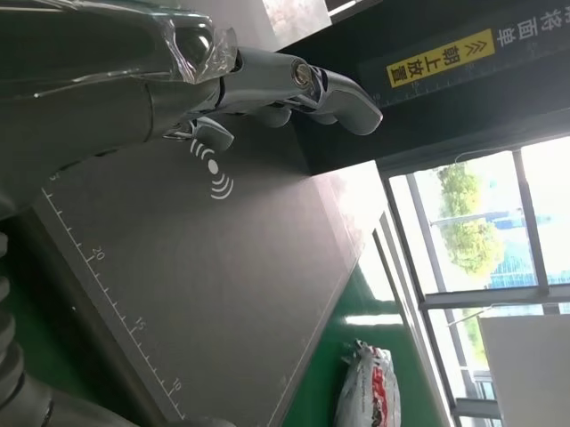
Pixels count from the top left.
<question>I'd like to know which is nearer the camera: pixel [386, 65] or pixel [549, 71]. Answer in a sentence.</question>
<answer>Pixel [549, 71] is closer to the camera.</answer>
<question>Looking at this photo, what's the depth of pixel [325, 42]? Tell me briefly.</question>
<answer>Approximately 391 millimetres.</answer>
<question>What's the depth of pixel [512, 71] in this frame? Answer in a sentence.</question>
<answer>The camera is 336 millimetres from pixel [512, 71].</answer>
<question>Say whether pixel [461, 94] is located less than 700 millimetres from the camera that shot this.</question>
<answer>Yes.</answer>
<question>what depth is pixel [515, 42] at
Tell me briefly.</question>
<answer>Close to 327 millimetres.</answer>
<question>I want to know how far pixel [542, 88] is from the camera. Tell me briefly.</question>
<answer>Estimated at 331 millimetres.</answer>
